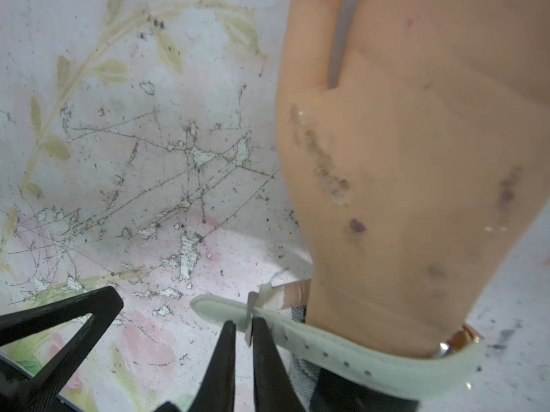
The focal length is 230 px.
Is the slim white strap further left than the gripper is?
no
